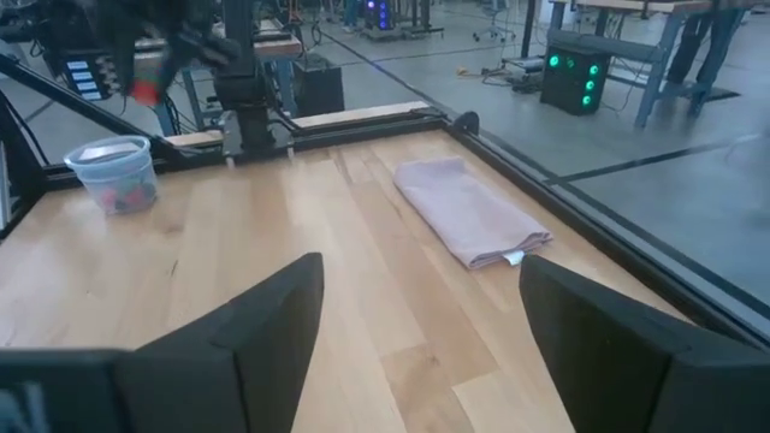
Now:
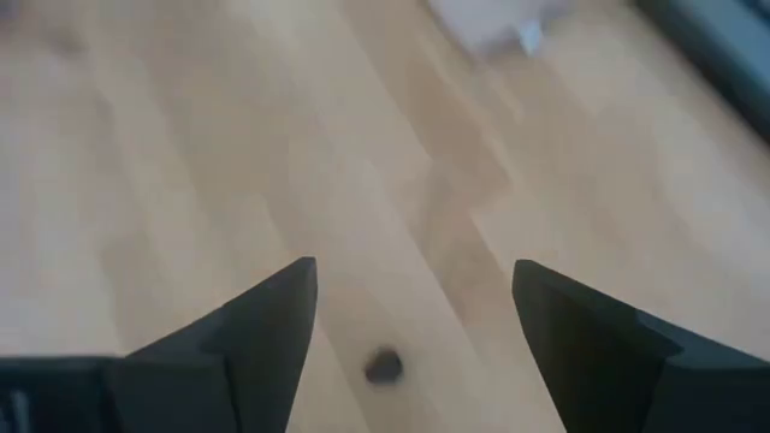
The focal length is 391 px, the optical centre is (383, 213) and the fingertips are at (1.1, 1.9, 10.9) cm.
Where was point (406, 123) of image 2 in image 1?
[406, 305]
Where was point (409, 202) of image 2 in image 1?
[398, 371]
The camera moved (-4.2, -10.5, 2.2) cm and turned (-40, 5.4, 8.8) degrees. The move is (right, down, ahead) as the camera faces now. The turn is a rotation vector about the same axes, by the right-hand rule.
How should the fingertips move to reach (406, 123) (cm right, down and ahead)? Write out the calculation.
In image 1: (406, 305)
Lens distortion: small
Corrected for the turn = (406, 305) rotated by (40, -5.4, -8.8) degrees = (360, 15)
Shift in y = 15 - 123 = -108 px
Pixels from centre = 15 - 213 = -198 px
Depth = (focal length * move down - pixels from centre * move ahead) / shift = (391 * (-10.5) - (-198) * 2.2) / (-108) = (-4105.5 - (-435.6)) / (-108) = -3669.9 / (-108) = 34.0 cm
Right of the camera = (x - centre x) * depth / focal length = (406 - 383) * 34.0 / 391 = 2.0 cm
Down from the camera = (y - centre y) * depth / focal length = (123 - 213) * 34.0 / 391 = -7.8 cm
Offset = (right, down, depth) - fingertips = (2.0, -7.8, 34.0) - (1.1, 1.9, 10.9) = (0.9, -9.7, 23.1) cm
Between the fingers? no
